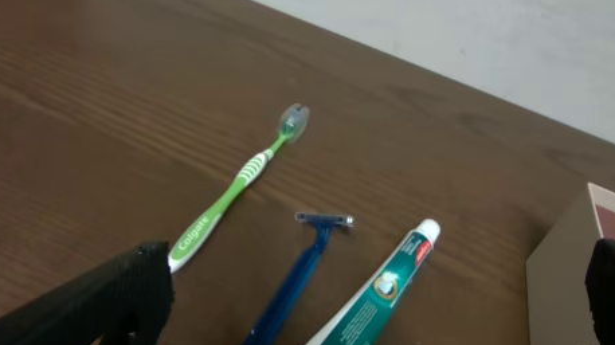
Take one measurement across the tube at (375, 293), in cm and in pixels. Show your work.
Real size: about 2.3 cm
Opposite edges: (365, 283), (394, 310)
Size in the image = sqrt((394 - 365)^2 + (310 - 283)^2) = 40 px
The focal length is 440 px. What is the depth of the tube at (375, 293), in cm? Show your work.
Depth = focal length * real size / size in the image = 440 * 2.3 / 40 = 25.3 cm
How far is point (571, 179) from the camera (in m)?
0.500
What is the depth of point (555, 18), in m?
0.551
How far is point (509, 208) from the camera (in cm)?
41.7
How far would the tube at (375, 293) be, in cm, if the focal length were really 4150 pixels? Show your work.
Depth = focal length * real size / size in the image = 4150 * 2.3 / 40 = 238.6 cm
